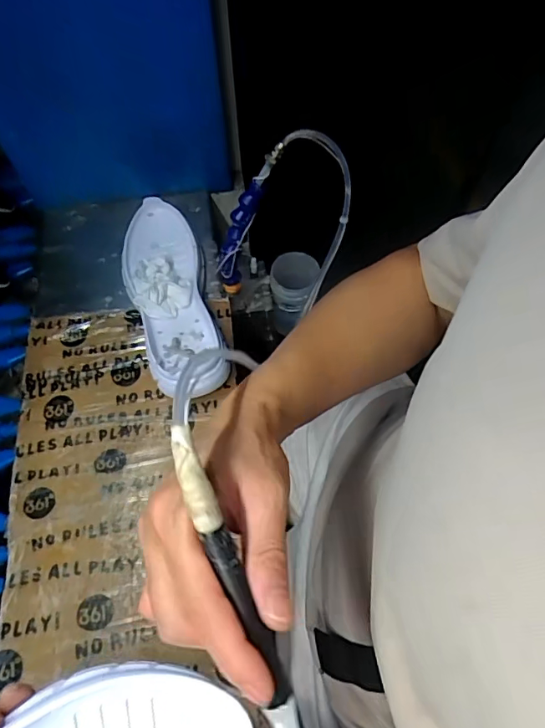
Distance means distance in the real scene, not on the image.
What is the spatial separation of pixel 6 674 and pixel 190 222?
1.766 ft

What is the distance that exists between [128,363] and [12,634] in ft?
0.952

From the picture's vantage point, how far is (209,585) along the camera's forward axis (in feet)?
0.705

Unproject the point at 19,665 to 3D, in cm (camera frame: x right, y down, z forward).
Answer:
(-22.8, 27.2, 44.0)

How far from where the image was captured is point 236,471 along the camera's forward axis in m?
0.248

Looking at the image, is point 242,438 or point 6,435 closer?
point 242,438

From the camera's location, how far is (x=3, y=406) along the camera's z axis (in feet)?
1.940

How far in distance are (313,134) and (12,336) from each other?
461 mm

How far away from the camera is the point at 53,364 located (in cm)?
58.2

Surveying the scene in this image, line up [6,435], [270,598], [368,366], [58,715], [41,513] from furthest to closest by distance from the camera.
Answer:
[6,435], [41,513], [368,366], [58,715], [270,598]

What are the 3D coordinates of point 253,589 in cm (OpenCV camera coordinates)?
(-0.8, 10.1, 21.9)

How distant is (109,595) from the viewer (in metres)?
0.464

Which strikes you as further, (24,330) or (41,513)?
(24,330)

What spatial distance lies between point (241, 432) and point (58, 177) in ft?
1.855

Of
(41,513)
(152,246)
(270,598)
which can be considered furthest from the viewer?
(152,246)

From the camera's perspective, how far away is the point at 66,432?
540 millimetres

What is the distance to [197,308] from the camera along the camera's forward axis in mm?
586

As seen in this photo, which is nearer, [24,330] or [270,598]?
[270,598]

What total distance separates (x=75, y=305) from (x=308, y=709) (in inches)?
20.75

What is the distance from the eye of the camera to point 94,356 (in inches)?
22.82

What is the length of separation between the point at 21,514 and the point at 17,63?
0.469 m

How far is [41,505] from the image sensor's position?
500mm

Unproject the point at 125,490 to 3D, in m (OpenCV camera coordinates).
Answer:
(-0.153, 0.132, 0.508)
